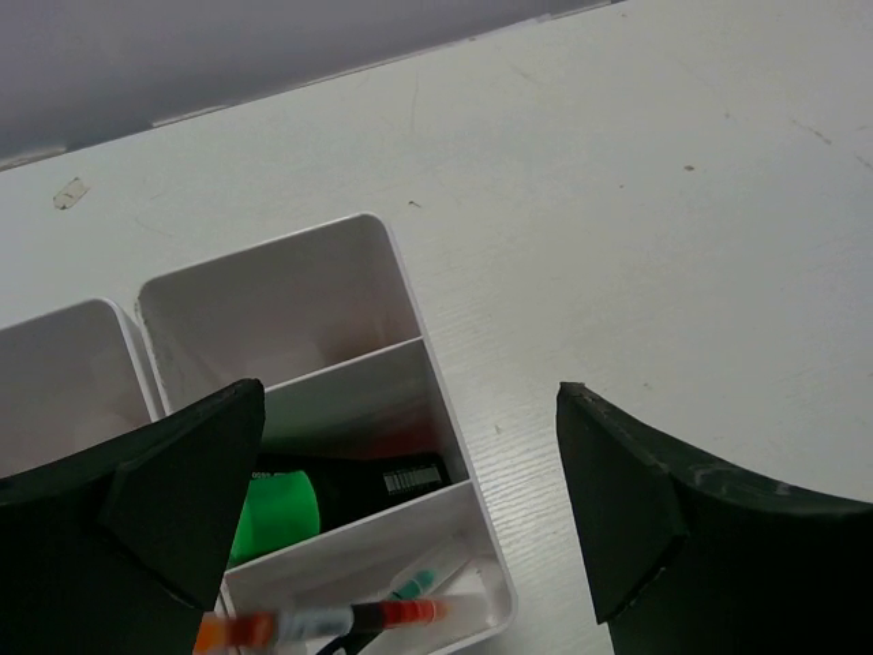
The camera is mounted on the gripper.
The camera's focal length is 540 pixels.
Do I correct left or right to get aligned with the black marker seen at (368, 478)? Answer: left
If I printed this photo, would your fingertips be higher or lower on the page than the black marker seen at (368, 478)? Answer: higher
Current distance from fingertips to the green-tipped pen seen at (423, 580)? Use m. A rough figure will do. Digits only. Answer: 0.15
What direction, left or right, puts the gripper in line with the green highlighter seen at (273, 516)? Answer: left
